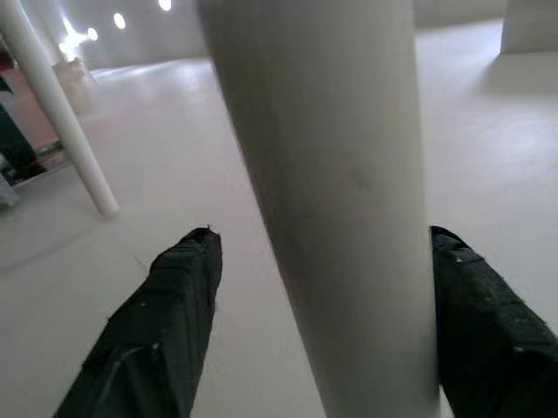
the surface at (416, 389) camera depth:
73 mm.
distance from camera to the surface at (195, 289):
74 mm.
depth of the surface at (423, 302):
69 mm.
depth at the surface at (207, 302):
84 mm.
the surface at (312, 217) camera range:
61 mm.
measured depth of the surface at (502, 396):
60 mm.
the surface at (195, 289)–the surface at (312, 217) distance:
31 mm.
